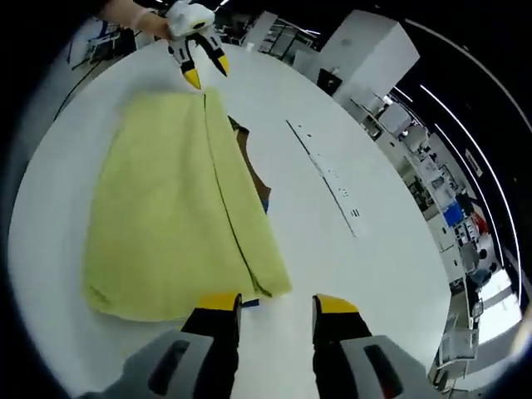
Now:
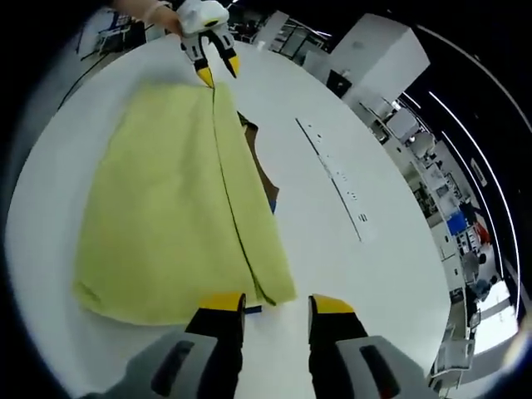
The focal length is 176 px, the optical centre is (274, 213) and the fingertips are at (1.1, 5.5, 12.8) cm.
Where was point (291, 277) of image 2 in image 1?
[286, 271]
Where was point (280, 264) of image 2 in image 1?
[275, 261]
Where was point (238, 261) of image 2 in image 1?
[236, 260]
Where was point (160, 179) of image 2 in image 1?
[158, 185]
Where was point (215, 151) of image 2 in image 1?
[209, 156]
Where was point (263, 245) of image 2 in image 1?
[257, 243]
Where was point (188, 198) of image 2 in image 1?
[185, 202]
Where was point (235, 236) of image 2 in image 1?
[232, 237]
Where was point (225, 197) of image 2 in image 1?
[220, 199]
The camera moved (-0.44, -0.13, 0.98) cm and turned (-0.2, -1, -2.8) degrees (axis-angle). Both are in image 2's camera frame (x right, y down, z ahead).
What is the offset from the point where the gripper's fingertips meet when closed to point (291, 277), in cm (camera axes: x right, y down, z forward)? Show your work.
Same point in image 1: (286, 271)
Lens distortion: small
With the camera's turn undone = (286, 271) rotated by (0.2, 1, 2.8) degrees = (286, 271)
Disparity in y = 271 - 277 = -6 px, too small to triangulate
Estimated depth ≈ 14.7 cm
Right of the camera ≈ 1.5 cm
Down from the camera ≈ 5.6 cm
From the fingertips = (right, down, depth) - fingertips = (1.5, 5.6, 14.7) - (1.1, 5.5, 12.8) = (0.4, 0.1, 1.9) cm
Between the fingers? no
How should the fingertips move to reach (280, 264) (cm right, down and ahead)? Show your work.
Same point in image 1: (275, 261)
Lens distortion: small
With the camera's turn undone = (275, 261) rotated by (0.2, 1, 2.8) degrees = (276, 260)
Disparity in x = 276 - 280 = -4 px, too small to triangulate
Estimated depth ≈ 14.9 cm
Right of the camera ≈ 0.5 cm
Down from the camera ≈ 4.5 cm
From the fingertips = (right, down, depth) - fingertips = (0.5, 4.5, 14.9) - (1.1, 5.5, 12.8) = (-0.6, -1.0, 2.1) cm
Between the fingers? no
